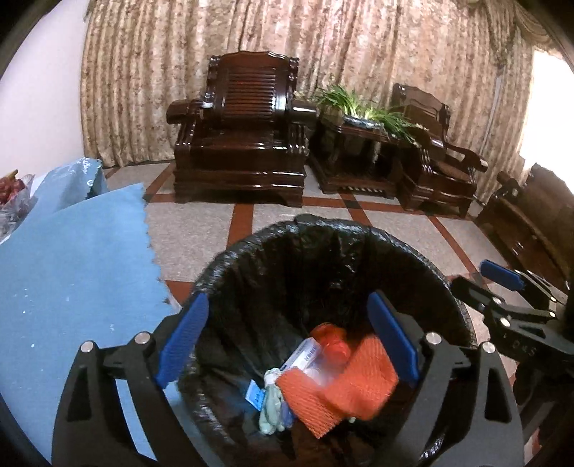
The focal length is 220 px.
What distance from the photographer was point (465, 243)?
1.318m

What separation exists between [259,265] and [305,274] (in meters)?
0.083

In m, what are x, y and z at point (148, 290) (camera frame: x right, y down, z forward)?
(-0.172, 0.066, 0.226)

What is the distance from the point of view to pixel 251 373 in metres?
0.298

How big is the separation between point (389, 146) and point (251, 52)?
1.398m

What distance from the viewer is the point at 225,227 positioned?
1129mm

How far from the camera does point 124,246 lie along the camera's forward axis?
274 mm

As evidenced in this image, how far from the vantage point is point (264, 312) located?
1.003ft

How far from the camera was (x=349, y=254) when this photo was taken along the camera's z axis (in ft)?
1.032

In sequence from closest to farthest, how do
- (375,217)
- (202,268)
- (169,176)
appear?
(202,268), (375,217), (169,176)

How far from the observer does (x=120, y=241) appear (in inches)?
10.97

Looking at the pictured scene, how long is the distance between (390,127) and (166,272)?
1.686 meters

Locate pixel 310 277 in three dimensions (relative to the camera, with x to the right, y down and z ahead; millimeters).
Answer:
(33, 62, 330)

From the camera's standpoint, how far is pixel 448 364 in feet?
0.172

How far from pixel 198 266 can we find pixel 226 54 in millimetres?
1618

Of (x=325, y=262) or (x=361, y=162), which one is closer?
(x=325, y=262)

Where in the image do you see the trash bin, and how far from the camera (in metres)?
[323,252], 0.311 metres

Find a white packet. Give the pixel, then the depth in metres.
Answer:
[305,359], 0.381 metres
